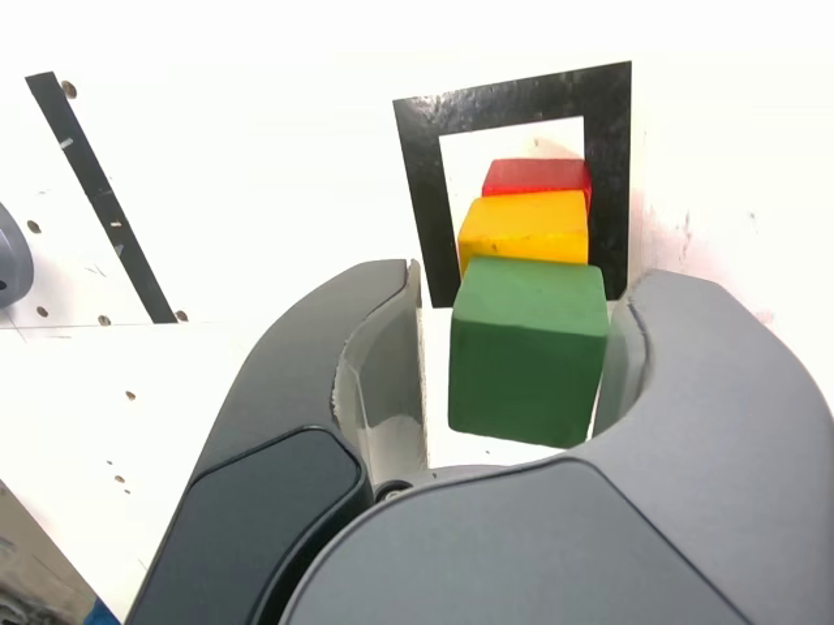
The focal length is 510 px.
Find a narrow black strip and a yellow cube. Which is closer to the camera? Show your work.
Narrow black strip: at (44, 87), depth ≈ 26.0 cm
Yellow cube: at (534, 227), depth ≈ 15.9 cm
Compare the depths: 15.9 < 26.0
Answer: yellow cube
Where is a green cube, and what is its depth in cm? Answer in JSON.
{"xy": [528, 318], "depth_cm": 12.4}
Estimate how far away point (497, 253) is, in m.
0.159
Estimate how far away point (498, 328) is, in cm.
12.3
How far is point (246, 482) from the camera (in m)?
0.069
